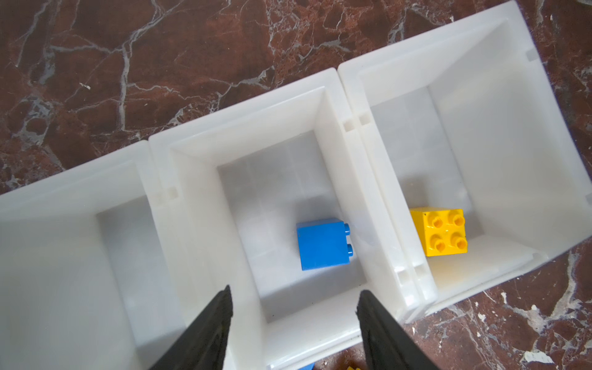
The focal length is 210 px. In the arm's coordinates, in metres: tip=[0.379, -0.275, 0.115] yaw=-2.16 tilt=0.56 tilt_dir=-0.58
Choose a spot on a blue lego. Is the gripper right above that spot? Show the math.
Blue lego: at (325, 249)
Where the gripper would land: (293, 253)
Error right in the image ≈ 0.026 m
Error up in the image ≈ 0.009 m
Image right, in the arm's axes = (cos(yaw), sin(yaw)) = (cos(-2.16), sin(-2.16)) = (-0.556, -0.831)
Image up, in the arm's axes = (-sin(yaw), cos(yaw)) = (0.831, -0.556)
Move = error right · image right + error up · image up = 0.026 · (-0.556, -0.831) + 0.009 · (0.831, -0.556) = (-0.007, -0.027) m
Target = tip + move = (0.379, -0.275) + (-0.007, -0.027) = (0.372, -0.302) m
Length of the move = √((-0.007)² + (-0.027)²) = 0.028 m
Lined up (within 0.02 m)? 0.028 ≥ 0.02, so no
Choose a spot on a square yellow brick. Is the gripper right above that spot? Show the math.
Square yellow brick: at (438, 222)
Where the gripper would land: (293, 253)
Error right in the image ≈ 0.112 m
Error up in the image ≈ 0.029 m
Image right, in the arm's axes = (cos(yaw), sin(yaw)) = (cos(-2.16), sin(-2.16)) = (-0.556, -0.831)
Image up, in the arm's axes = (-sin(yaw), cos(yaw)) = (0.831, -0.556)
Move = error right · image right + error up · image up = 0.112 · (-0.556, -0.831) + 0.029 · (0.831, -0.556) = (-0.038, -0.109) m
Target = tip + move = (0.379, -0.275) + (-0.038, -0.109) = (0.341, -0.384) m
Length of the move = √((-0.038)² + (-0.109)²) = 0.115 m
Lined up (within 0.02 m)? 0.115 ≥ 0.02, so no
